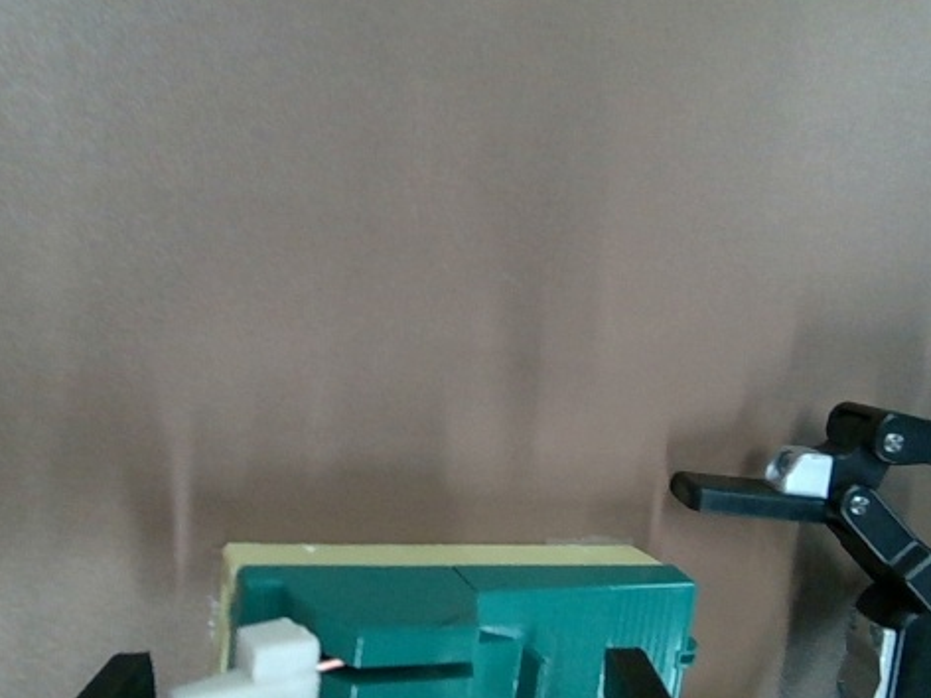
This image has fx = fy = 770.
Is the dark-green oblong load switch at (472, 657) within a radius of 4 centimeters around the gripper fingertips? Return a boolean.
true

